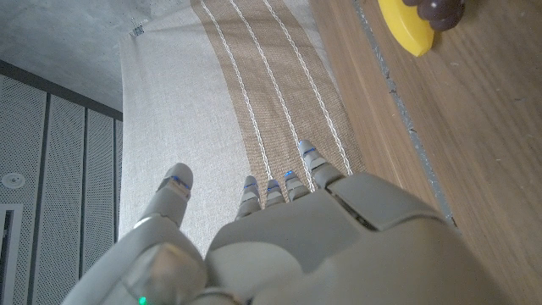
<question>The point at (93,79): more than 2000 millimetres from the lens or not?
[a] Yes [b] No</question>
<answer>[b]</answer>
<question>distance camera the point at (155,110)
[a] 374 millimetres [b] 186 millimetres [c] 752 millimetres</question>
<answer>[c]</answer>
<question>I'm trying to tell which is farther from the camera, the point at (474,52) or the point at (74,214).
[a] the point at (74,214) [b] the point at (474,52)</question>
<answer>[a]</answer>
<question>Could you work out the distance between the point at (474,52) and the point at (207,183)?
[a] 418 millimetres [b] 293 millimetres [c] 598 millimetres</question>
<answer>[c]</answer>
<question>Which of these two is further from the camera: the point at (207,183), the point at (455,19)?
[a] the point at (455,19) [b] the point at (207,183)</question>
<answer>[b]</answer>
